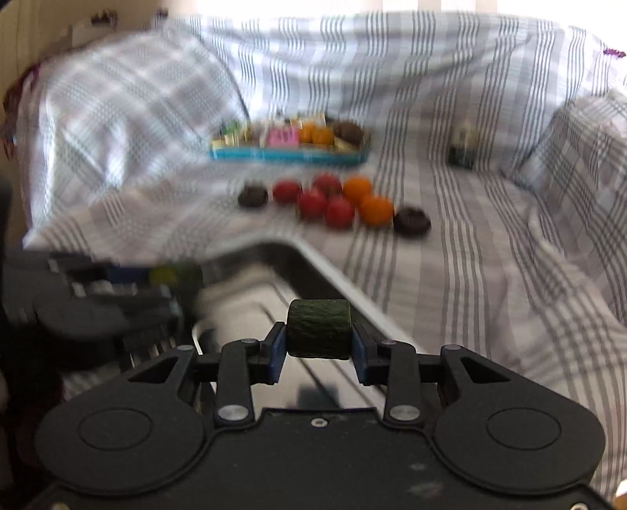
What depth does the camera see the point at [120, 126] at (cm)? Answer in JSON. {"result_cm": 39.9}
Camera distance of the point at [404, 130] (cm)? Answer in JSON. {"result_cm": 57.5}
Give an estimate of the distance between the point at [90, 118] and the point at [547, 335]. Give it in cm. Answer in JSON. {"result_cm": 66.9}
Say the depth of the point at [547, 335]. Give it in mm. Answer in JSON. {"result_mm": 146}
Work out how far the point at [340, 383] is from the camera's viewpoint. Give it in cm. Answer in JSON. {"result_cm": 19.8}
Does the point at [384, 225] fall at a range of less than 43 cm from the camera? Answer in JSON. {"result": true}
